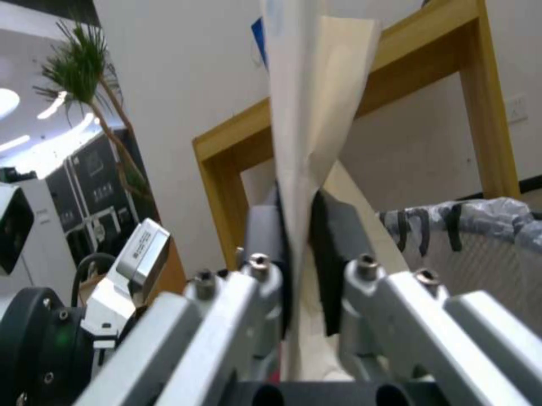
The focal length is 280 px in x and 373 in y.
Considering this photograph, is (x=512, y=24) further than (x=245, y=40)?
No

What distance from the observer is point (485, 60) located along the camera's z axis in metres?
1.012

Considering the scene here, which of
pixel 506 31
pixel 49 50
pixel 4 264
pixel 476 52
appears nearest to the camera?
pixel 4 264

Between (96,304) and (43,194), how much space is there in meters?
2.255

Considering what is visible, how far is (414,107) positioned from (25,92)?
5264 millimetres

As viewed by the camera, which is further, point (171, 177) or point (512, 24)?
point (171, 177)

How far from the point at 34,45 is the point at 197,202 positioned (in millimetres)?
3231

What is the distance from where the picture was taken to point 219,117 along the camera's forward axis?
189.7 centimetres

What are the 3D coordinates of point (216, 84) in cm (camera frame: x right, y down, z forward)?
(-37.7, -60.7, 187.3)

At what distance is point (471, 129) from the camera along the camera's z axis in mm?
1380

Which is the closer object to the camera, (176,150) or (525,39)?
(525,39)

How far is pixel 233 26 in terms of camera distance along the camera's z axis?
5.757ft

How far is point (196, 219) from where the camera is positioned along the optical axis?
2117 mm

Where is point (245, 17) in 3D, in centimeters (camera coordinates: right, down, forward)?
(-16.7, -87.7, 171.7)

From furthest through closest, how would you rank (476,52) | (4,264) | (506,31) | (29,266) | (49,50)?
(49,50) > (29,266) > (506,31) > (476,52) > (4,264)

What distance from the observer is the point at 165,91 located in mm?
2019

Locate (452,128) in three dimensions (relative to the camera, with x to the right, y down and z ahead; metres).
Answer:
(0.933, -0.290, 1.414)

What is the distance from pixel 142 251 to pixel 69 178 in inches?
129.11

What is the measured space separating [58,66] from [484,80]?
2.878m

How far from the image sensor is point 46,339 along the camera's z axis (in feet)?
0.444

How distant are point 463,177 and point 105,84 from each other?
2666 mm

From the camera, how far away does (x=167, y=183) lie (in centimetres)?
216.0

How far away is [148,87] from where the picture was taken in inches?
81.28
